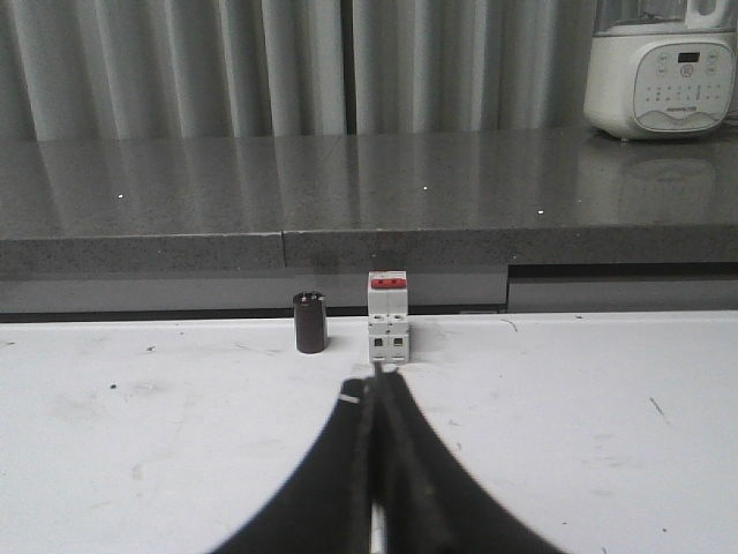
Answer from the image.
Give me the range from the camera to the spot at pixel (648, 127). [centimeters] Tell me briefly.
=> 90.0 cm from the camera.
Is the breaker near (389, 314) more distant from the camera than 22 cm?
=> Yes
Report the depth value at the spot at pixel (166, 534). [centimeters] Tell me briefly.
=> Close to 34.3 cm.
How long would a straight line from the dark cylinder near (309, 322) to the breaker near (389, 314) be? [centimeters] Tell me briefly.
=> Somewhere around 7.5 cm.
